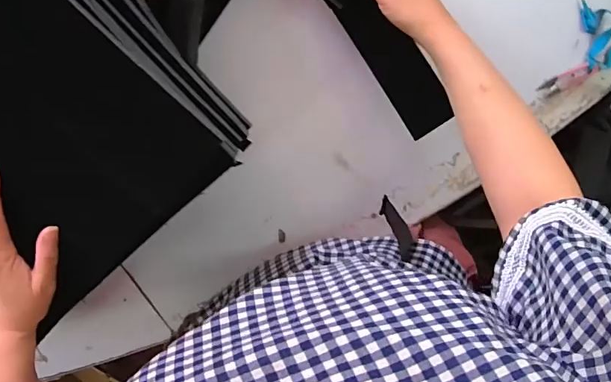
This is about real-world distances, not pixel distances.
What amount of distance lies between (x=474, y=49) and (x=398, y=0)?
87 mm

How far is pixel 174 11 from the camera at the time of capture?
0.44m

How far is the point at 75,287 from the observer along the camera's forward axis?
445 mm

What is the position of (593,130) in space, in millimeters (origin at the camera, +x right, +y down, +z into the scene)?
(432, -65, 589)

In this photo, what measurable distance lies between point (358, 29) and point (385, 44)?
0.105 ft

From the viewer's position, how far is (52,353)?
25.07 inches

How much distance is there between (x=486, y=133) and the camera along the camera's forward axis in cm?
38.3

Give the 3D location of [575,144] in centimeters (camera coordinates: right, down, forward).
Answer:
(39.3, -4.6, 58.4)

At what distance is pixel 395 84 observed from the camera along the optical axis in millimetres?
452

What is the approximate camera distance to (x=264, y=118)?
1.703ft

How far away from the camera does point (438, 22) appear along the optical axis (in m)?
0.39

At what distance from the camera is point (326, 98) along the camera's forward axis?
20.27 inches

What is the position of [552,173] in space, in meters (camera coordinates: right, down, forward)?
(0.212, -0.005, 0.356)

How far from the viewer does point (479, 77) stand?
38.1 cm

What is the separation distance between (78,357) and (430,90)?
0.63 meters
